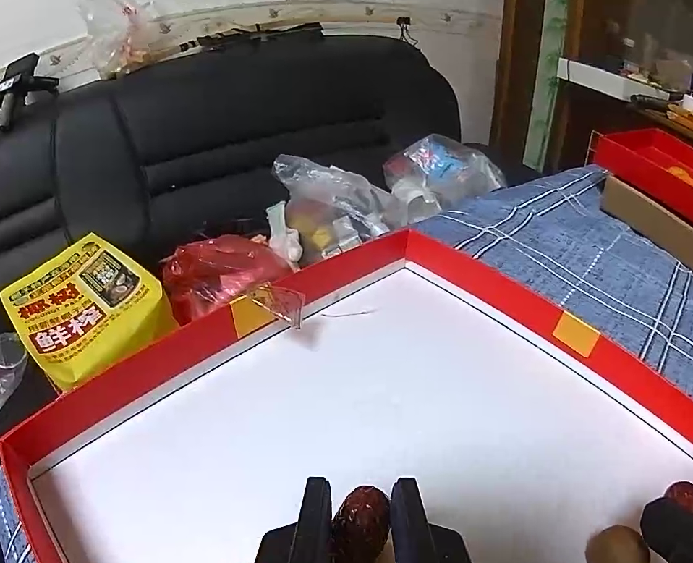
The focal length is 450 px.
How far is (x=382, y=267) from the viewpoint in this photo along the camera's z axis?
0.928 ft

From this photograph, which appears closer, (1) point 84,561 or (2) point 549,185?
(1) point 84,561

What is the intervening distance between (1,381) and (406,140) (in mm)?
1119

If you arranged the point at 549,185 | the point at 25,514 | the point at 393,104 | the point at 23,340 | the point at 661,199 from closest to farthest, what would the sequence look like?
1. the point at 25,514
2. the point at 661,199
3. the point at 549,185
4. the point at 23,340
5. the point at 393,104

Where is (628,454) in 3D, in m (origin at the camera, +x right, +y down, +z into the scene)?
(0.143, 0.079, 0.180)

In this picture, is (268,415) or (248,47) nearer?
(268,415)

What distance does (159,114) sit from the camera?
0.903 meters

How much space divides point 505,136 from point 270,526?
1.447 metres

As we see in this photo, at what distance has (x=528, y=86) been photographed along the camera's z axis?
127.9 cm

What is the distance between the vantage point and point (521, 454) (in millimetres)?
179

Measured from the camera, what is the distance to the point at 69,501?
141 mm

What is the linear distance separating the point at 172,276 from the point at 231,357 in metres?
0.539

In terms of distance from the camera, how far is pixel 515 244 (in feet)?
1.139

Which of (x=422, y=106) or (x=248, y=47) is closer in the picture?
(x=248, y=47)

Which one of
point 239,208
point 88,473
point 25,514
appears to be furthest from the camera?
point 239,208

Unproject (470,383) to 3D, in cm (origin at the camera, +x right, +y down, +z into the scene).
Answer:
(6.3, 5.0, 21.4)

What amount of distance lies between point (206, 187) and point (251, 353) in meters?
0.835

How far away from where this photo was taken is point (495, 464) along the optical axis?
17.4 centimetres

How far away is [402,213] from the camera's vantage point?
0.893m

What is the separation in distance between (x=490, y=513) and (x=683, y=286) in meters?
0.320

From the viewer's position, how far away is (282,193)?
3.288 ft

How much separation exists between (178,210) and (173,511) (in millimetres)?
885

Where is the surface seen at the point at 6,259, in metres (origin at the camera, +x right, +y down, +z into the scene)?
(-0.743, -0.096, 0.777)
